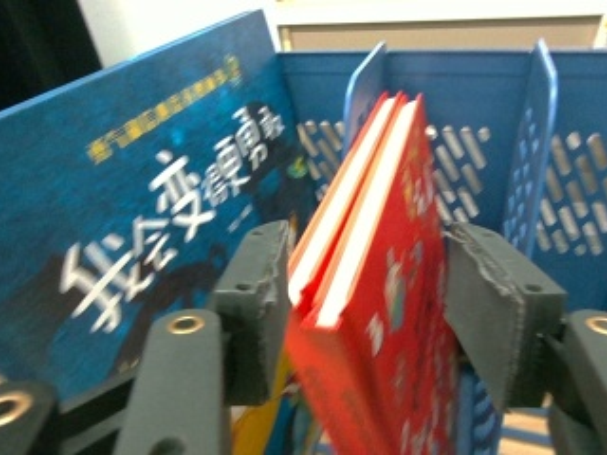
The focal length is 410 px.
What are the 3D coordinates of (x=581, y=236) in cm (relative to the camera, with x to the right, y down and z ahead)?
(18.4, 0.6, 25.8)

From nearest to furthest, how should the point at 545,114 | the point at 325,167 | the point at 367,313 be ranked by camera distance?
the point at 367,313
the point at 545,114
the point at 325,167

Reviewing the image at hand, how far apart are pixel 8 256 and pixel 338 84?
0.657ft

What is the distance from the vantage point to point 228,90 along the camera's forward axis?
0.716 ft

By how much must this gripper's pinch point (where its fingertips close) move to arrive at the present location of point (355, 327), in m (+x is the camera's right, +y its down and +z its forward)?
(-0.002, 0.022, 0.004)

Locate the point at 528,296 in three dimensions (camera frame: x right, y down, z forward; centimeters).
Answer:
(3.8, 1.2, 6.7)

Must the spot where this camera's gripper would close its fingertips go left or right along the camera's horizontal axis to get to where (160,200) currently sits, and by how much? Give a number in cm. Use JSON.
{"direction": "left", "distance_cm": 7.7}

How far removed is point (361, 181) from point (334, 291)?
0.08m

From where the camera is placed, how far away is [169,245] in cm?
18.2

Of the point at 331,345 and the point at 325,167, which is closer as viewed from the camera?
the point at 331,345

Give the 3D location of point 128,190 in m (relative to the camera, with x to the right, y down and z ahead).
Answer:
(-0.067, -0.014, 0.163)

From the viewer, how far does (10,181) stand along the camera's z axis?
0.13 metres

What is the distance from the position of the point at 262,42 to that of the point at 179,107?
0.291 feet

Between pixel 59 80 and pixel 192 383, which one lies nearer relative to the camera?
pixel 192 383

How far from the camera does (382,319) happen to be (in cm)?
13.8

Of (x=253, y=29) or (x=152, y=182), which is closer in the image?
(x=152, y=182)

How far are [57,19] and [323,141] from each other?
4.575 ft

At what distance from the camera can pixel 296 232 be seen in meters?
0.28

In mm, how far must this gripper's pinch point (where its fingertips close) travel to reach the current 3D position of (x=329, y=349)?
28

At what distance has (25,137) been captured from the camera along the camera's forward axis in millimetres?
130

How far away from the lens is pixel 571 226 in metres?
0.26

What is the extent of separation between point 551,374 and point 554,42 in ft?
4.39

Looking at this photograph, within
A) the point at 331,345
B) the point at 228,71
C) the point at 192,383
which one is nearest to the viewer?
the point at 192,383

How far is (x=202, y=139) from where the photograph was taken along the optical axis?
0.657 ft

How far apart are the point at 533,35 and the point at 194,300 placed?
128.0 centimetres

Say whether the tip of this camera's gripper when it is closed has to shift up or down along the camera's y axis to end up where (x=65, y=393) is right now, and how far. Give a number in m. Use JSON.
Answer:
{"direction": "down", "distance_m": 0.048}

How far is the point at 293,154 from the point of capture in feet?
0.92
